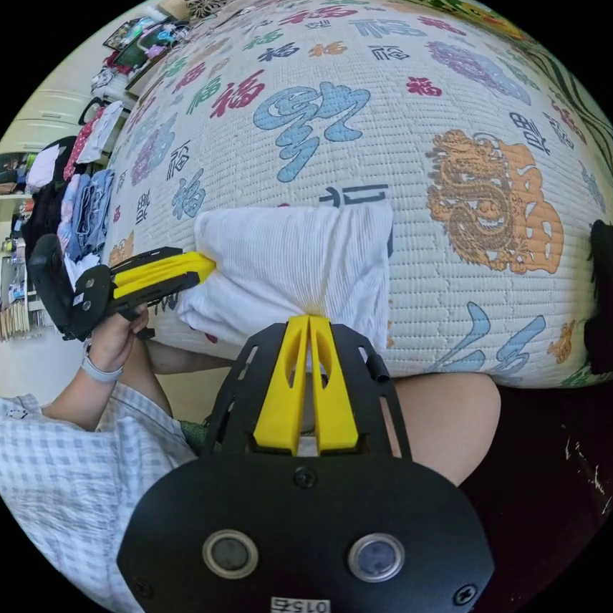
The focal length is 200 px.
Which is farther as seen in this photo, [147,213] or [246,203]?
[147,213]

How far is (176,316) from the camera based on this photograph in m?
0.262

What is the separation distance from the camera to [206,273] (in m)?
0.190

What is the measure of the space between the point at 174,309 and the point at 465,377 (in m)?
0.370

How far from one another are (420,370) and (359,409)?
0.447 feet

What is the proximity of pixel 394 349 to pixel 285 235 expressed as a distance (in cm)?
13.6

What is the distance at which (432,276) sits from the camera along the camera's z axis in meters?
0.150

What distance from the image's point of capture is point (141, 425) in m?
0.233

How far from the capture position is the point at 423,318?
15.3 cm

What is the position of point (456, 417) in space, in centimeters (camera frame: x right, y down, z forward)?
(13.0, 9.3, 12.6)

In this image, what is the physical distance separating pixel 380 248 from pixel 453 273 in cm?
7.0

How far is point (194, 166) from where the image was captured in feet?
0.772

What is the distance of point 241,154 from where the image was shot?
0.207m

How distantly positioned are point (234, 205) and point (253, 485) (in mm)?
252

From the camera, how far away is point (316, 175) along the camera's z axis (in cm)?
18.0

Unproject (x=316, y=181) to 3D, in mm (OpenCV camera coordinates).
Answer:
(9, -125, 181)

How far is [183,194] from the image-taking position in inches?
9.62

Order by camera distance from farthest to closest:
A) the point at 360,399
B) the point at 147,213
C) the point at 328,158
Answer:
the point at 147,213 > the point at 328,158 > the point at 360,399

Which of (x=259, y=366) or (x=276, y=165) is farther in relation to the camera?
(x=276, y=165)

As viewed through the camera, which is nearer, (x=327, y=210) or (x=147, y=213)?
(x=327, y=210)

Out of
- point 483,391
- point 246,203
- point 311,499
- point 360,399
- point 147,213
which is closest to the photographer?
point 311,499

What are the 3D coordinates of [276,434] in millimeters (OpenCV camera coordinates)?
(-10, 41, 57)
